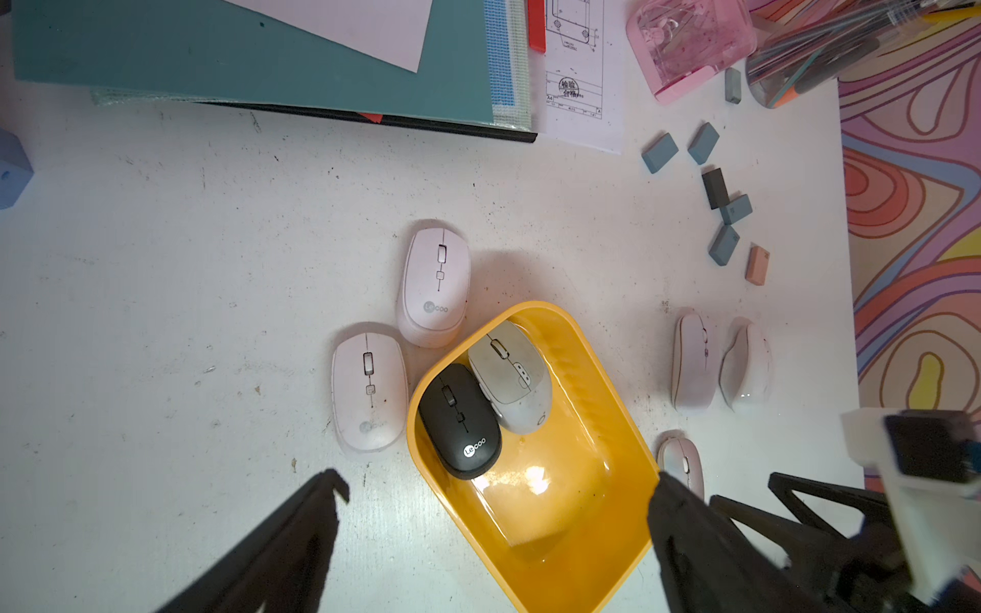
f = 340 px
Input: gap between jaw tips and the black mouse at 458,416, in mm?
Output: Roughly 207 millimetres.
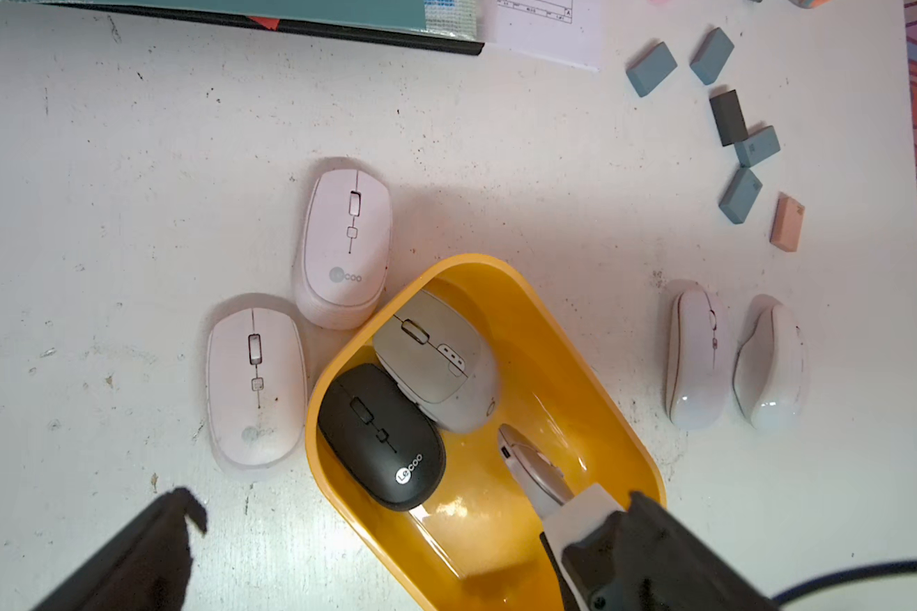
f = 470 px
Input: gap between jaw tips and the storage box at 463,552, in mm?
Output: Roughly 290 millimetres.
